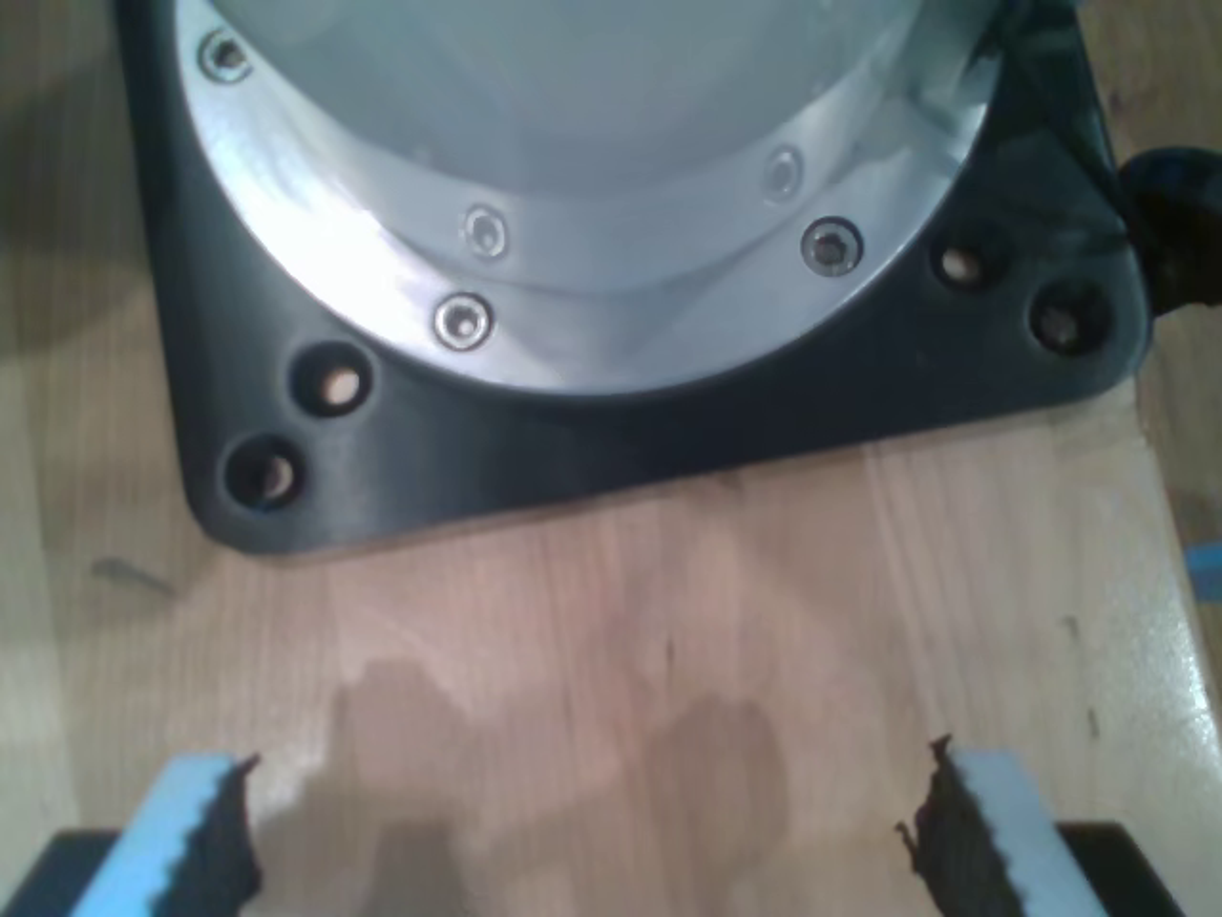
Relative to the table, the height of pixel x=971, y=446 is 0.000 m.
